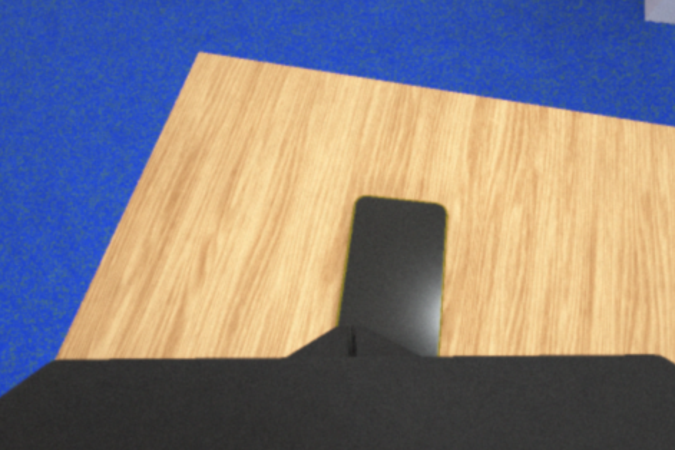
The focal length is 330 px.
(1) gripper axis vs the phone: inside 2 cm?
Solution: No.
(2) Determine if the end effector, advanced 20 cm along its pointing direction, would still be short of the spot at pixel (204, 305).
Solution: No.
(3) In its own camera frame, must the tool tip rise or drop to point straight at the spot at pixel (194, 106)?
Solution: In the gripper's camera frame, the direction toward the spot at pixel (194, 106) is up.
